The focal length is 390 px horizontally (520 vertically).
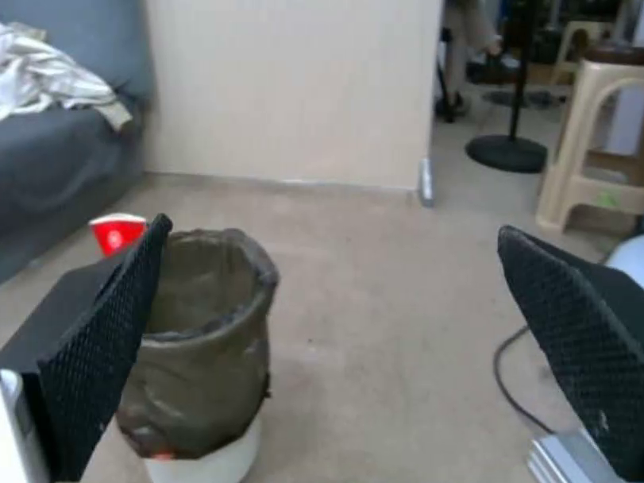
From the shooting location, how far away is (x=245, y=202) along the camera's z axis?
58.74 inches

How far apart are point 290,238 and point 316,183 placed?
0.41 metres

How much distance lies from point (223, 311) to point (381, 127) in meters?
1.05

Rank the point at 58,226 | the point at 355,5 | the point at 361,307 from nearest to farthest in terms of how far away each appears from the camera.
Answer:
the point at 361,307 → the point at 58,226 → the point at 355,5

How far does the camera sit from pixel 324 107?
1558 millimetres

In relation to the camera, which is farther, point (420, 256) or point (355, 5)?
point (355, 5)

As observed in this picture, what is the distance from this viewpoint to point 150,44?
1525 mm

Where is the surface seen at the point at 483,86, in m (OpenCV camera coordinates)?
(1.420, -1.016, 3.458)

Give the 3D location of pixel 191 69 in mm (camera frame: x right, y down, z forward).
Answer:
(-525, -520, 1546)

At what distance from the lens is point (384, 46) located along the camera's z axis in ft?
4.84

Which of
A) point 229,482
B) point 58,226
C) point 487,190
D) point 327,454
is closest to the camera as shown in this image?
point 229,482

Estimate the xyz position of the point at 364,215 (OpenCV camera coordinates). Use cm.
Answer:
(15.7, -7.0, 143.5)

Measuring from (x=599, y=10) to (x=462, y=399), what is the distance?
4.92 metres

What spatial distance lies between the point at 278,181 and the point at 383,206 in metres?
0.46

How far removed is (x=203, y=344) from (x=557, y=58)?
14.673 ft

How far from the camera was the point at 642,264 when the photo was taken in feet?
2.34

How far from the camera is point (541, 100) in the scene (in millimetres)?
3117

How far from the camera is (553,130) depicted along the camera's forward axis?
2488 millimetres

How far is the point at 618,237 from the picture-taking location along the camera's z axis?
1.37 metres

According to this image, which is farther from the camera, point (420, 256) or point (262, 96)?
point (262, 96)

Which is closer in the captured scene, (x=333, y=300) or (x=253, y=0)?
(x=333, y=300)

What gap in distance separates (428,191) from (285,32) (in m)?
0.72

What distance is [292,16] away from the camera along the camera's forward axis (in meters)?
1.46
